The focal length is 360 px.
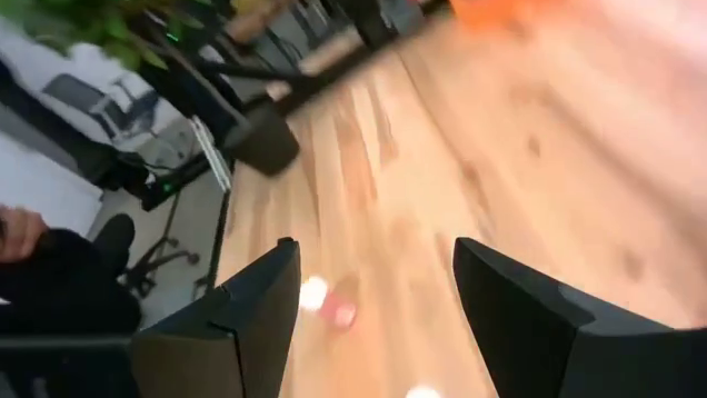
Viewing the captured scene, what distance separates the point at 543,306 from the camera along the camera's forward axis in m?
0.07

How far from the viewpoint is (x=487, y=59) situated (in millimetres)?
484

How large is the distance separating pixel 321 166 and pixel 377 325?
0.28 meters

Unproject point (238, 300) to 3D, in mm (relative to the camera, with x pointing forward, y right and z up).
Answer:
(69, -22, -19)

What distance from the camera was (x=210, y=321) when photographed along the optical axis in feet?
0.20

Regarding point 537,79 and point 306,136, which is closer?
point 537,79

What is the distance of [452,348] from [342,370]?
0.10m

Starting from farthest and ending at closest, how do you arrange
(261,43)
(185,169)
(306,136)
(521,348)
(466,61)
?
1. (261,43)
2. (185,169)
3. (306,136)
4. (466,61)
5. (521,348)

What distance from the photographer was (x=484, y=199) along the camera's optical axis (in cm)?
35.3

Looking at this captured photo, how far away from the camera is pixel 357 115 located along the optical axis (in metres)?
0.58

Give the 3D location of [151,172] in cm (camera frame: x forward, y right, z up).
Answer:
(80.4, -45.4, 5.9)

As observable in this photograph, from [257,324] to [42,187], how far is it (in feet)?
12.94

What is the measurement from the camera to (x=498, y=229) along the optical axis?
326 mm

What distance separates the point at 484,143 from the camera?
0.40 meters

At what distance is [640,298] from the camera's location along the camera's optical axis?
24.0 cm

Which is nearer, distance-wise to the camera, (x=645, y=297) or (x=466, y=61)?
(x=645, y=297)

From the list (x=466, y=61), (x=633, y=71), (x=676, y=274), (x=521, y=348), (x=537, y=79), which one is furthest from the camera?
(x=466, y=61)

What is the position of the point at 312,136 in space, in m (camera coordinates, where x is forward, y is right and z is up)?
(0.612, -0.069, 0.107)

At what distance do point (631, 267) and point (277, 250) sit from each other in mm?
269

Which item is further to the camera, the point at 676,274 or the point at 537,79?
the point at 537,79

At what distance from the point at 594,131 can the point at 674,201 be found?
95 millimetres

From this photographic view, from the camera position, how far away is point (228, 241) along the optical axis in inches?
21.72

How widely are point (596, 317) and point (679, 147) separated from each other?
1.038 feet
